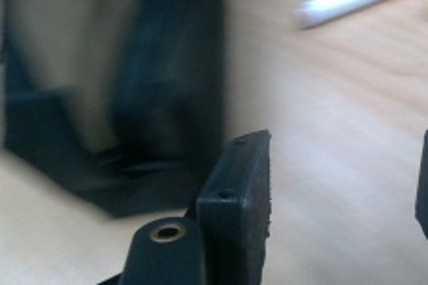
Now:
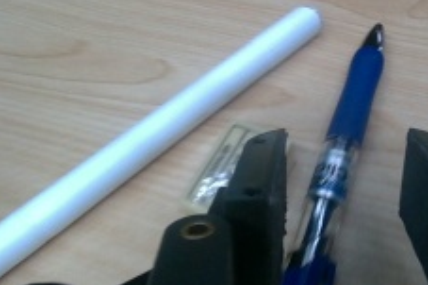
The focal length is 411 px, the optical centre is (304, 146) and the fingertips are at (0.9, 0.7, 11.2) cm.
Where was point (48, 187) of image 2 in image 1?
out of view
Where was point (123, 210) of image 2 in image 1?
[389, 10]
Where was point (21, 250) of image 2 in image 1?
[340, 9]
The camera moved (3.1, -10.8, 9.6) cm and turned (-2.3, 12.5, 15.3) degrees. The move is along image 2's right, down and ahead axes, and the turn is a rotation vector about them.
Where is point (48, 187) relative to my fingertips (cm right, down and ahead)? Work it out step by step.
Match in image 1: out of view, so can't triangulate
Depth: about 12.5 cm
Right of the camera = (x - centre x) * depth / focal length = (48 - 304) * 12.5 / 411 = -7.8 cm
Down from the camera = (y - centre y) * depth / focal length = (187 - 146) * 12.5 / 411 = 1.2 cm
From the fingertips = (right, down, depth) - fingertips = (-7.8, 1.2, 12.5) - (0.9, 0.7, 11.2) = (-8.7, 0.5, 1.3) cm
If I closed now, would that point be between the fingertips? no
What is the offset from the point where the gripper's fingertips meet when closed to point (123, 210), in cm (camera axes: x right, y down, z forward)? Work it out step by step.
Match in image 1: (389, 10)
Lens distortion: small
Without the rotation = (389, 10) rotated by (2.3, -12.5, -15.3) degrees = (259, -13)
Parallax in y = -13 - 210 = -223 px
Pixels from centre = -13 - 146 = -159 px
Depth = (focal length * move down - pixels from centre * move ahead) / parallax = (411 * (-10.8) - (-159) * 9.6) / (-223) = (-4438.8 - (-1526.4)) / (-223) = -2912.4 / (-223) = 13.1 cm
Right of the camera = (x - centre x) * depth / focal length = (123 - 304) * 13.1 / 411 = -5.8 cm
Down from the camera = (y - centre y) * depth / focal length = (210 - 146) * 13.1 / 411 = 2.0 cm
From the fingertips = (right, down, depth) - fingertips = (-5.8, 2.0, 13.1) - (0.9, 0.7, 11.2) = (-6.7, 1.3, 1.9) cm
If I closed now, would that point be between the fingertips? no
